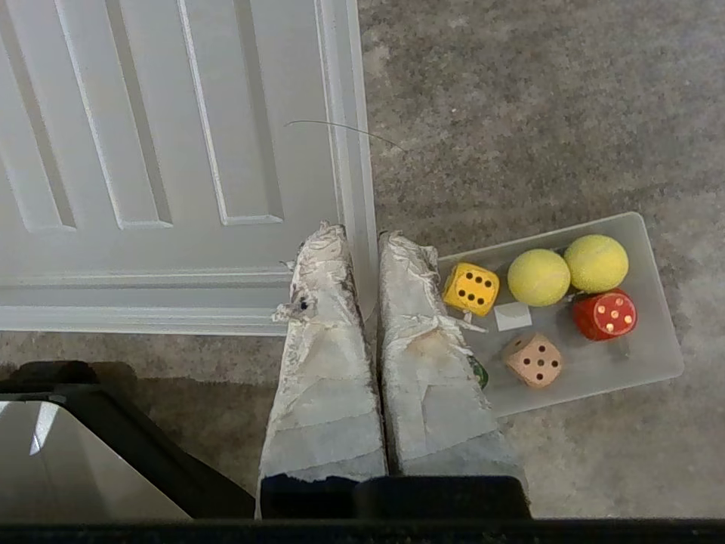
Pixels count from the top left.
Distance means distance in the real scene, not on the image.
how far between point x=508, y=341 and point x=704, y=369 Answer: 24.0 cm
How far from point x=449, y=114 is point x=469, y=217? Answer: 13.6 cm
Say the depth of point x=449, y=114. Answer: 63.6 cm
what depth is point x=704, y=369 at Answer: 62.7 cm
